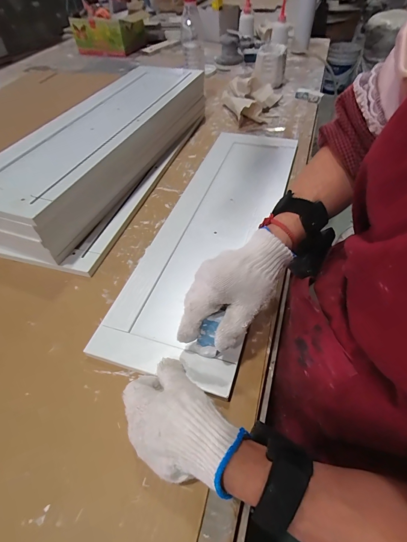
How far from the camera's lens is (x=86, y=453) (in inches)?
10.66

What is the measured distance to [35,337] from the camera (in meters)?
0.36

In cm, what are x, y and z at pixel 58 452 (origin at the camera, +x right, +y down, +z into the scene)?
(-14.8, 18.6, 27.2)

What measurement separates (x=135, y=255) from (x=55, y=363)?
0.20 m

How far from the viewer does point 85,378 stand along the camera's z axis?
0.32 meters

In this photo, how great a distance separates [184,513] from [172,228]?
0.38 m

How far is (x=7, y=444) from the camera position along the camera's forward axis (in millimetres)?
278

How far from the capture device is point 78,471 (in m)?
0.26

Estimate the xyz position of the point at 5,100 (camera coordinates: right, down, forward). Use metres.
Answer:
(-0.706, -0.599, 1.073)

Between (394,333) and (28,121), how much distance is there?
4.730 ft

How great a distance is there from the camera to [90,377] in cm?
32.3

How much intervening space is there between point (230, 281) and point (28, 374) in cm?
26.8

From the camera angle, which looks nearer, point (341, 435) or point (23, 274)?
point (341, 435)

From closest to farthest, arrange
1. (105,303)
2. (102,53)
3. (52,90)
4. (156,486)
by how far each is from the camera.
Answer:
(156,486) < (105,303) < (52,90) < (102,53)

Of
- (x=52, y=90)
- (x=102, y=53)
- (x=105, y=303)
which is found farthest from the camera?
(x=102, y=53)

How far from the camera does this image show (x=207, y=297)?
26.9cm

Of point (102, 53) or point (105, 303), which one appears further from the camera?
point (102, 53)

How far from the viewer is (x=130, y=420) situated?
0.24 meters

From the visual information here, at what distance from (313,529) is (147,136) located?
0.61 meters

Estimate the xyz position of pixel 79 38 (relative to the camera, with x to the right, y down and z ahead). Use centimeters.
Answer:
(-53.3, -98.9, 132.0)

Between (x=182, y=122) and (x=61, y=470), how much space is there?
706 millimetres

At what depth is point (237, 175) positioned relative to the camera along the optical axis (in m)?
0.59

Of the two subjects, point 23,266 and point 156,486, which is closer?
point 156,486
